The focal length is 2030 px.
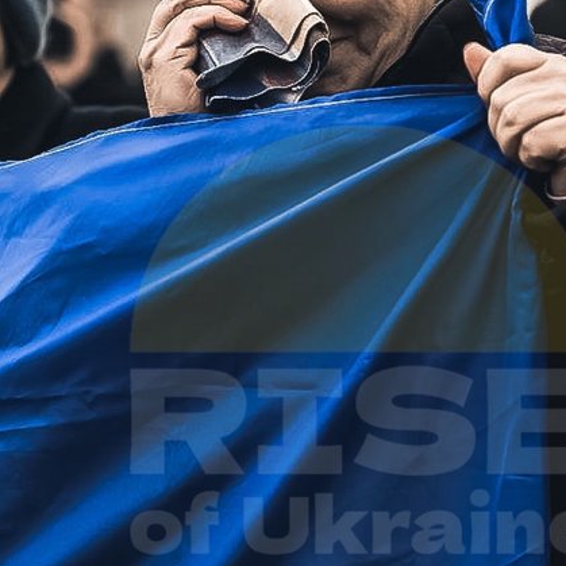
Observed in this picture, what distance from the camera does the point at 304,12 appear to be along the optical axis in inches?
80.5

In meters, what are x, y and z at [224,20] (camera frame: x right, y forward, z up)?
(-0.06, 2.10, 0.27)

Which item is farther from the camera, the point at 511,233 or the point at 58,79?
the point at 58,79

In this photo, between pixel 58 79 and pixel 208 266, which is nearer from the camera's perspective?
pixel 208 266

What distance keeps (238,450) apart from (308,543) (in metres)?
0.11

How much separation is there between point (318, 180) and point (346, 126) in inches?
2.5

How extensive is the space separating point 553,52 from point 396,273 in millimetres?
298

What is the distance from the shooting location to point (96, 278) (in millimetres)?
2034

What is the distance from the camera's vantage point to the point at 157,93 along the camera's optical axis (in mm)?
2175

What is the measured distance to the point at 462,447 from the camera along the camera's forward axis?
196 cm

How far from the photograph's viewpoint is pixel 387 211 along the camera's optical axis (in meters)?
2.01

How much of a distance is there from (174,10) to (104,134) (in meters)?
0.16

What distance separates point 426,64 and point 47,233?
0.43m

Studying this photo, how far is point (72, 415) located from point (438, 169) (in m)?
0.44

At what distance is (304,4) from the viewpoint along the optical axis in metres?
2.05

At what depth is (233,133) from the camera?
6.69ft

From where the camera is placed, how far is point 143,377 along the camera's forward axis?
199 cm

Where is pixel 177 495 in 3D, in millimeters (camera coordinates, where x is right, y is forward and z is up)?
(-102, 1973, -205)

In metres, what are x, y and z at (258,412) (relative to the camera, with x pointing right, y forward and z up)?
(-0.02, 1.97, -0.13)

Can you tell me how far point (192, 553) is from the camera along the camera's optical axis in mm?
1962

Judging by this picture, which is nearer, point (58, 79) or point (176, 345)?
point (176, 345)
